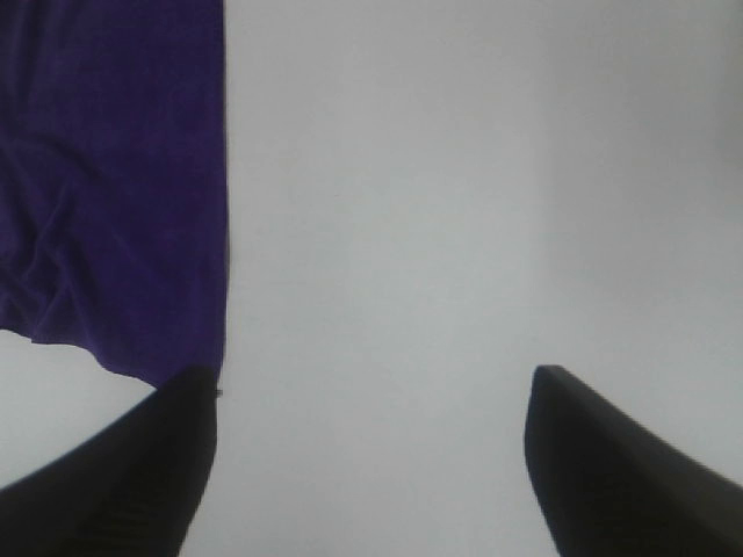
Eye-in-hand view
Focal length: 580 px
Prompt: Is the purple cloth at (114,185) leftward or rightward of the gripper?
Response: Left

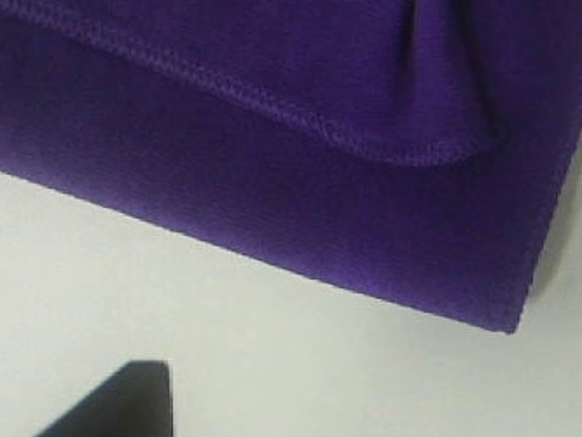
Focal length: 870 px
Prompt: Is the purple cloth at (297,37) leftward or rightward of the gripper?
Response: Left

